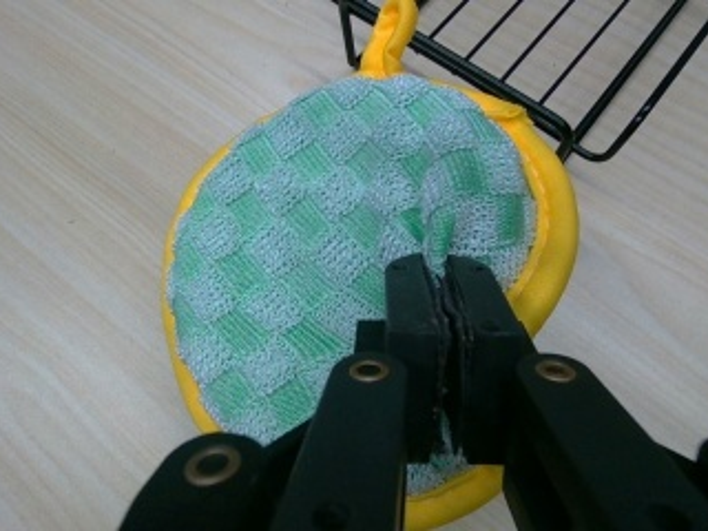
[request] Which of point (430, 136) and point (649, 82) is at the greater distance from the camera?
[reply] Point (649, 82)
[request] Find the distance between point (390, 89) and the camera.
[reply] 131 millimeters
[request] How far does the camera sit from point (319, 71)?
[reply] 238 millimeters
